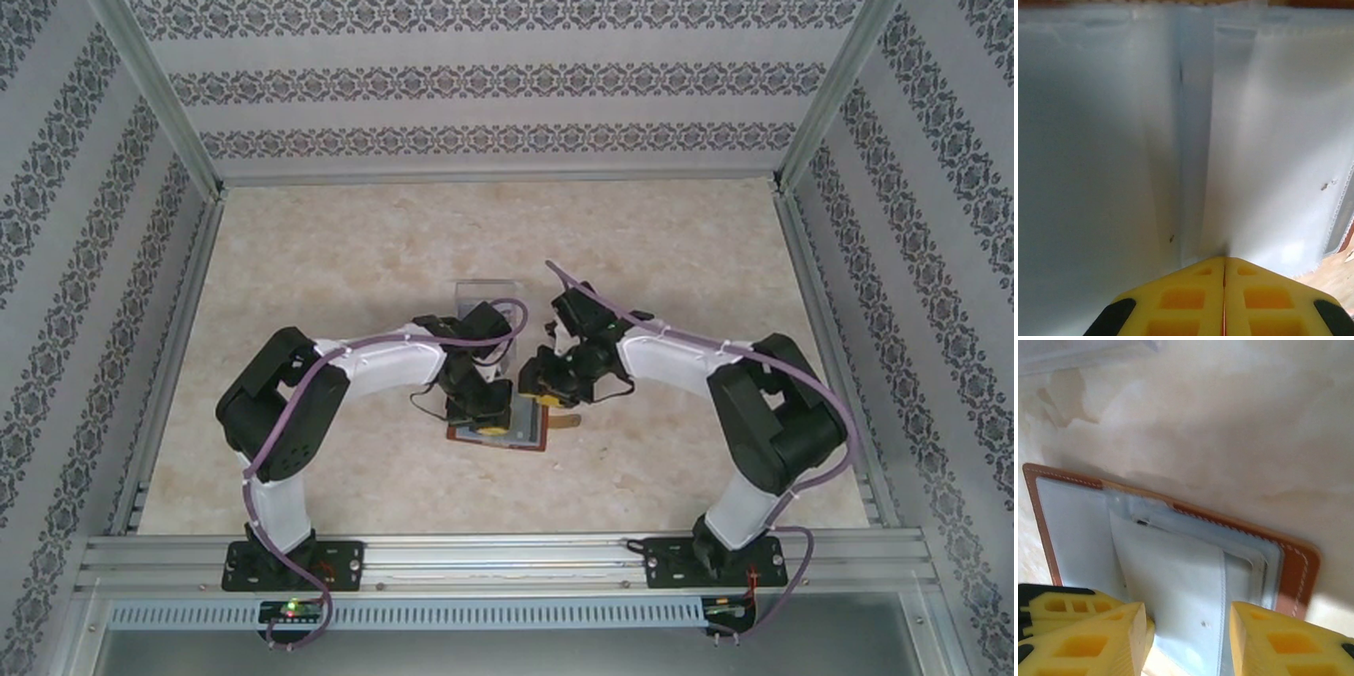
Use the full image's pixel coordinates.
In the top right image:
up/down move to align with the inner pocket at 1284,139 (tool frame) - 4.6 cm up
the inner pocket at 1284,139 lateral displacement - 1.6 cm to the right
